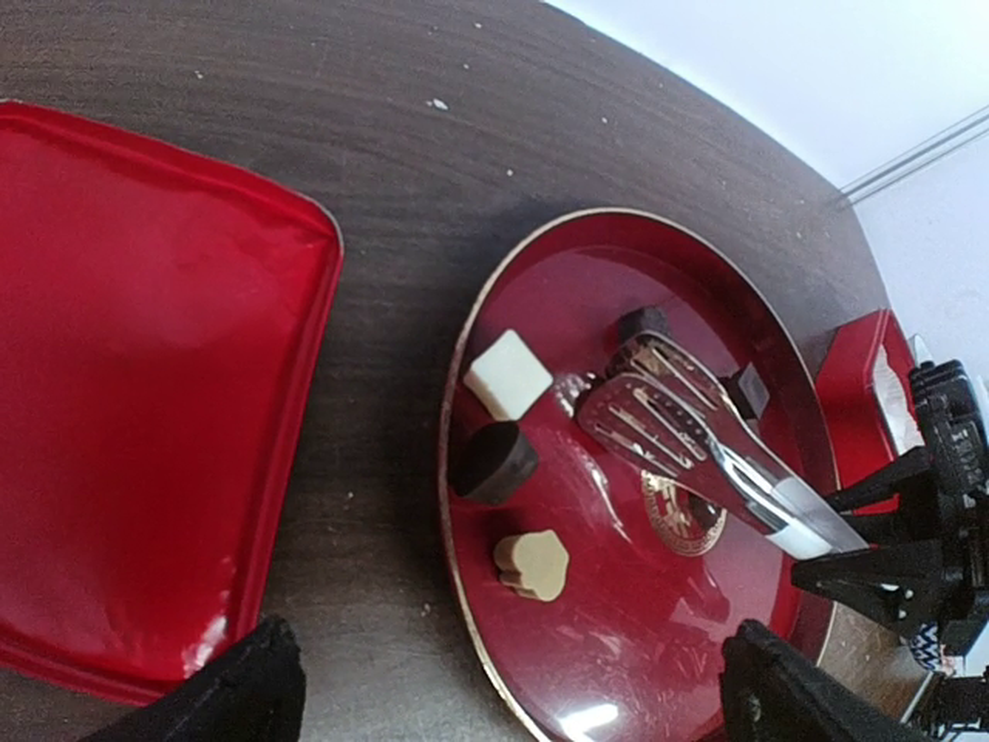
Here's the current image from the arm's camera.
* **wrist-cam end effector alignment to the white cube:** left by 0.2 cm, then up by 0.9 cm
* **jaw tips to the white cube forward along the tool axis:** 12.0 cm
